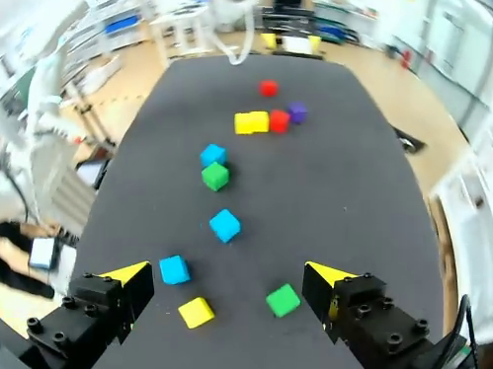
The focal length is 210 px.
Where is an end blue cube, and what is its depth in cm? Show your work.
Pixel: (214, 154)
Endpoints: (201, 157), (225, 152)
Span in pixels = √((225 - 201)² + (157 - 152)²) = 25 px
Real span ≈ 4.2 cm
Distance from the camera = focal length × real span / span in pixels = 210 × 4.2 / 25 = 35.3 cm
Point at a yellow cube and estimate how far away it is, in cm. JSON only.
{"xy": [195, 312], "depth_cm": 21.5}
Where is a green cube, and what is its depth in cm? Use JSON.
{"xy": [283, 300], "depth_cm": 22.1}
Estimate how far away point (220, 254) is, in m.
0.286
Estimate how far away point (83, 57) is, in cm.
286.3
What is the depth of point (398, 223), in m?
0.290
